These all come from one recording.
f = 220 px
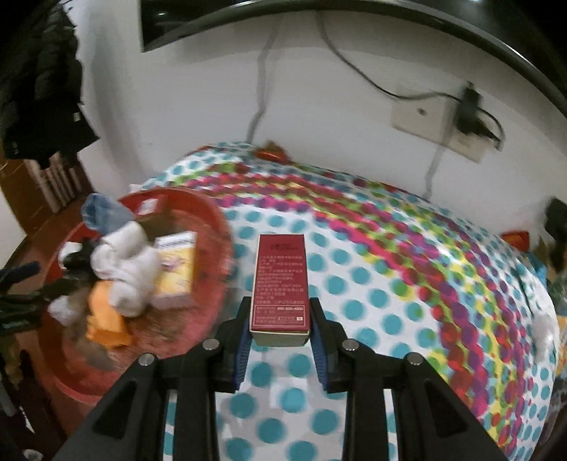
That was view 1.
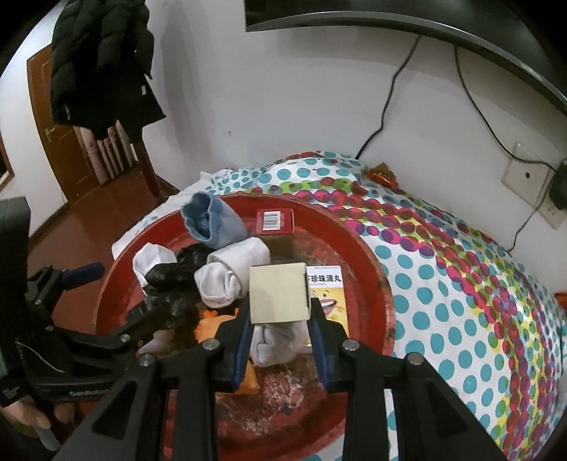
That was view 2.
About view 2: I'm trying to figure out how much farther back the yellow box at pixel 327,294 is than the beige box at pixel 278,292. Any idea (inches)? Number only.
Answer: 3.8
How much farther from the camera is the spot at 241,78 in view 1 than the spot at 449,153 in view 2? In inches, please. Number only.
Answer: 3.0
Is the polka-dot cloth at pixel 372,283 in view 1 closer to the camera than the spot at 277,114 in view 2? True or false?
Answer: true
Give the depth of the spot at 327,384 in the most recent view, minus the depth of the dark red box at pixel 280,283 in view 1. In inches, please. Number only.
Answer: -1.7
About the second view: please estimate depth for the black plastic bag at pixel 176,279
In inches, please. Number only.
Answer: 7.5
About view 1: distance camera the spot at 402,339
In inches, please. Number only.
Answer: 7.1
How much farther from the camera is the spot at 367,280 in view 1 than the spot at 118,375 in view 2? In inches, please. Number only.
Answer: 5.8
